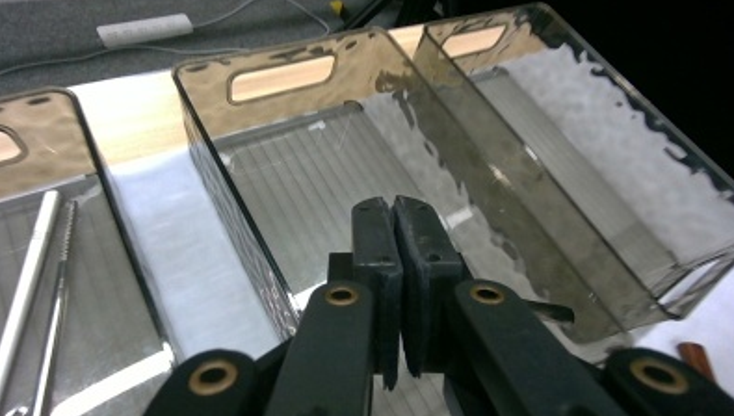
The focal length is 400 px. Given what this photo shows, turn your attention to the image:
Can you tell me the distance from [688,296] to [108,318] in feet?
1.137

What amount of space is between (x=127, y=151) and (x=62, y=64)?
1.109 metres

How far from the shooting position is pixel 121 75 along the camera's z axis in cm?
111.9

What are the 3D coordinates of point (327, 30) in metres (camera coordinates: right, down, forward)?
(-0.142, -0.643, 1.445)

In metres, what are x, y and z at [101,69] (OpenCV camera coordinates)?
(-0.753, -0.392, 1.109)

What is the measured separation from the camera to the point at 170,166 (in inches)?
11.06

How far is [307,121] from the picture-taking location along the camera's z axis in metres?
0.332

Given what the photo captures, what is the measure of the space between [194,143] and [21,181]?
0.336 feet

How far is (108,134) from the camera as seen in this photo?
0.936ft

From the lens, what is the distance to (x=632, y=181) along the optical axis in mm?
367

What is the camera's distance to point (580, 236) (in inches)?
10.19

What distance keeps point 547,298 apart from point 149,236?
253 mm

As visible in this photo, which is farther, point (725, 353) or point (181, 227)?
point (725, 353)

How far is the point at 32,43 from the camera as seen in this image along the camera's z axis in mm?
1090

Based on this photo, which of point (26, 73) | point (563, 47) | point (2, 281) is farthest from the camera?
point (26, 73)

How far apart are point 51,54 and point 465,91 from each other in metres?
1.285

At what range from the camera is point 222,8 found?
1.361 metres

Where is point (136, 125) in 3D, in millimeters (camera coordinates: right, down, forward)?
(-173, -62, 296)

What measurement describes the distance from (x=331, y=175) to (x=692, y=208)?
296 mm

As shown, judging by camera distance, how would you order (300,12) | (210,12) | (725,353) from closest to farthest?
(725,353)
(210,12)
(300,12)

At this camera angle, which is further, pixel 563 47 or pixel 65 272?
pixel 563 47

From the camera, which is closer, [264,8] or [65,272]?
[65,272]

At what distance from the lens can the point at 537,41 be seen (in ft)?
1.303
